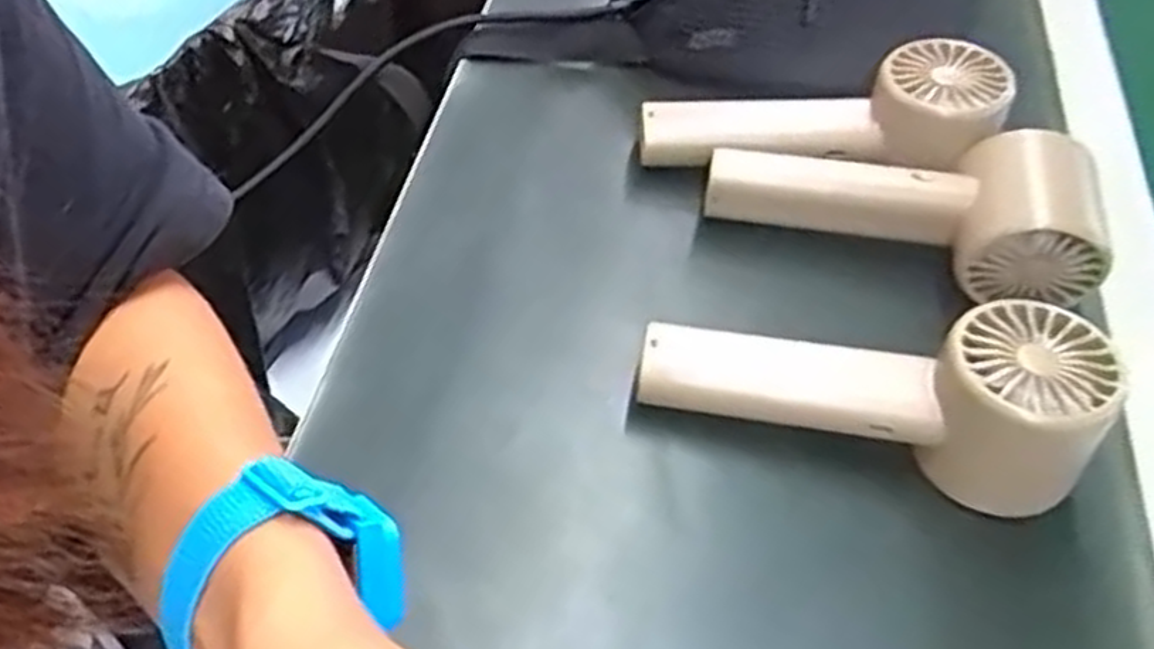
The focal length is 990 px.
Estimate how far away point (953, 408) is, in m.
0.34
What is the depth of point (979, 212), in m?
0.39
